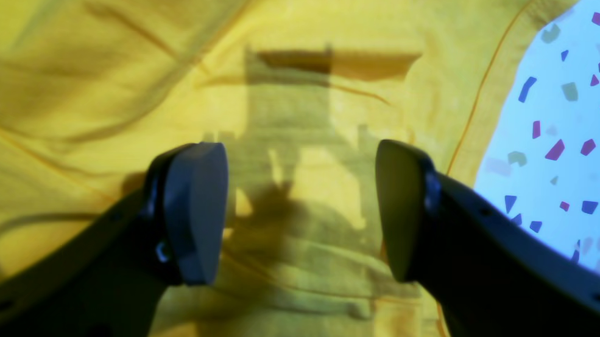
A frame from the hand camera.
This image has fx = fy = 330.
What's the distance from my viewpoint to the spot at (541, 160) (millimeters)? roughly 196 mm
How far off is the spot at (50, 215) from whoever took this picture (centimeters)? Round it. roughly 12 cm
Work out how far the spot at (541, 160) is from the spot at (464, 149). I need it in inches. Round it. roughly 2 in
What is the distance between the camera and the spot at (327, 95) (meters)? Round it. roughly 0.15 m
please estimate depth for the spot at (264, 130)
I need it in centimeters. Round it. roughly 14 cm
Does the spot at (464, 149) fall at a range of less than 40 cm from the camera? yes
